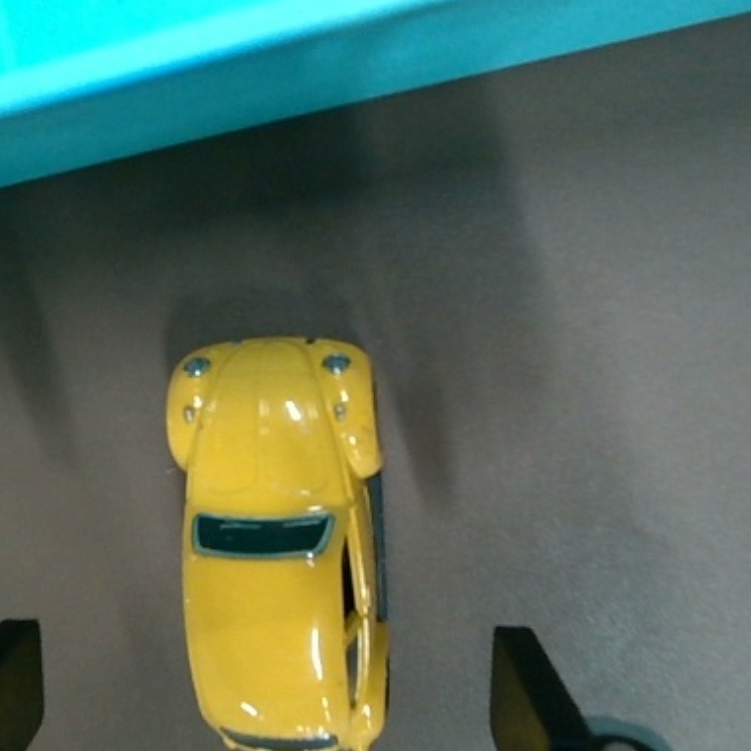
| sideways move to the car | right 0.1 cm |
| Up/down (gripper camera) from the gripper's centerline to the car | up |
